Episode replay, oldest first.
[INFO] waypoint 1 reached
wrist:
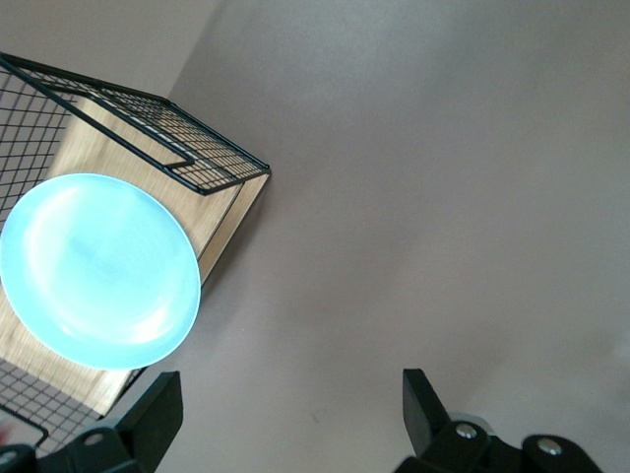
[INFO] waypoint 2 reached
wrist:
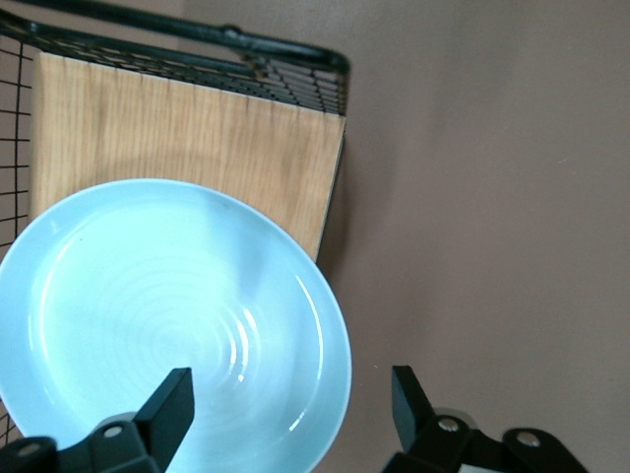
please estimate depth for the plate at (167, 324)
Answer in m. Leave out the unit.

0.19

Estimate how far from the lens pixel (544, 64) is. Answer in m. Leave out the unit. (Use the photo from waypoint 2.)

0.31

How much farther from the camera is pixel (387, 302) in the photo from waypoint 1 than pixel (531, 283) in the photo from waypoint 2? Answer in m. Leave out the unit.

0.17

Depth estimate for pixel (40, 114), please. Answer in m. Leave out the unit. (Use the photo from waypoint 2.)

0.17

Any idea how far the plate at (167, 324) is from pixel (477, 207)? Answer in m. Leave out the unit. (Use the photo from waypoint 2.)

0.27

